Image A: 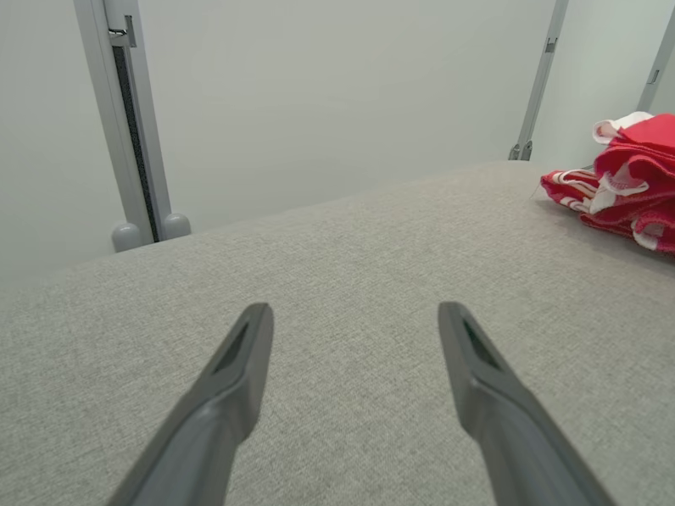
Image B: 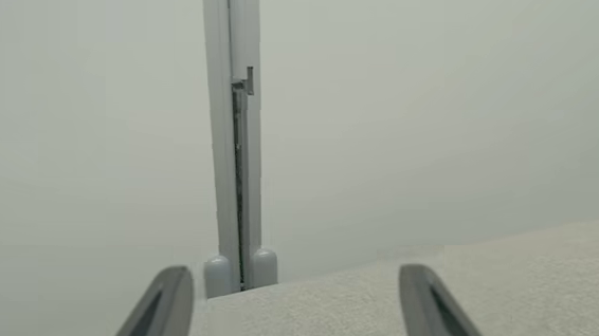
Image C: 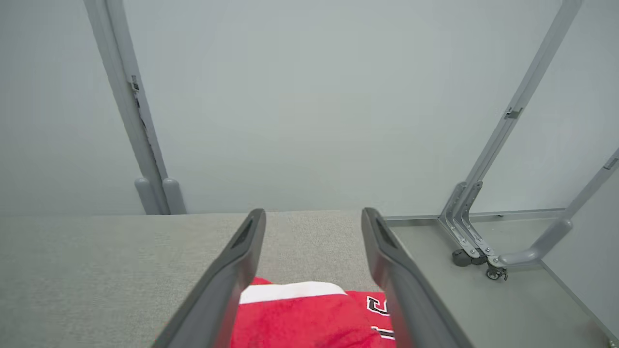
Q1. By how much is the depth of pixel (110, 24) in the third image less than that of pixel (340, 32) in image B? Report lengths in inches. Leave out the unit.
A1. 11.6

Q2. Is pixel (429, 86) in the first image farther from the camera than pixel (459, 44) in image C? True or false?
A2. True

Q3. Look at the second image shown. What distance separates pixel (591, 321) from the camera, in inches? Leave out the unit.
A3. 14.4

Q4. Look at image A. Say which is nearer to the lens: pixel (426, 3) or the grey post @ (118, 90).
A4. grey post @ (118, 90)

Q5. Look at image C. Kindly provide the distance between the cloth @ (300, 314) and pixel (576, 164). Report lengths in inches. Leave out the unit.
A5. 51.7

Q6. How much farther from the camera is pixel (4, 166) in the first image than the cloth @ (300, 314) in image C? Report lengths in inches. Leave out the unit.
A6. 13.2

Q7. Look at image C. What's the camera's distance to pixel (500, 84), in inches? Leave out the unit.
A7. 25.7

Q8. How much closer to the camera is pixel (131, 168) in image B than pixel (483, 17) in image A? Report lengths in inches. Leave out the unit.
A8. 8.4

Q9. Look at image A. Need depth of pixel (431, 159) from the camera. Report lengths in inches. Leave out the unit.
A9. 39.4

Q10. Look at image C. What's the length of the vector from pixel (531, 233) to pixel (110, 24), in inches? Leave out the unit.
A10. 62.5

